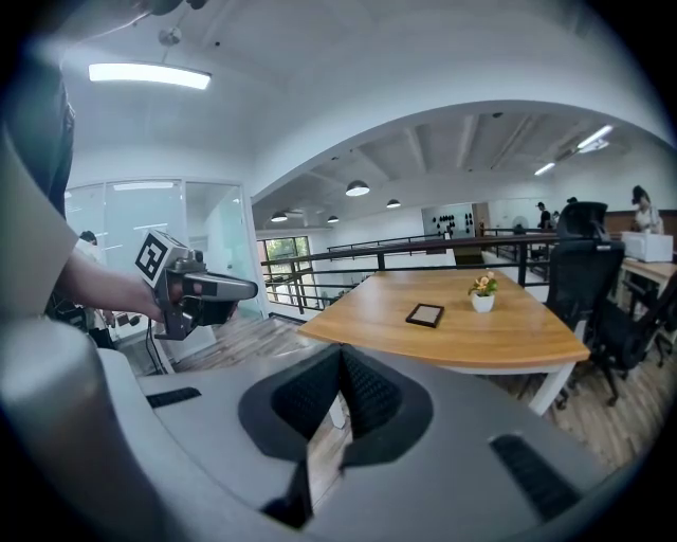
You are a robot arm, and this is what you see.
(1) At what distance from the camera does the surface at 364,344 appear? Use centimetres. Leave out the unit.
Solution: 47.2
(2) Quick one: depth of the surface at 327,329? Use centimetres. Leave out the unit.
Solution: 59.5
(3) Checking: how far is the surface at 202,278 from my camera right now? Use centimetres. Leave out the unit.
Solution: 17.8
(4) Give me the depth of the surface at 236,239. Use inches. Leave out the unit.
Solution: 98.1
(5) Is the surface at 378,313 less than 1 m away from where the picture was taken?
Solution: yes
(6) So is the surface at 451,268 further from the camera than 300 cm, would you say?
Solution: no
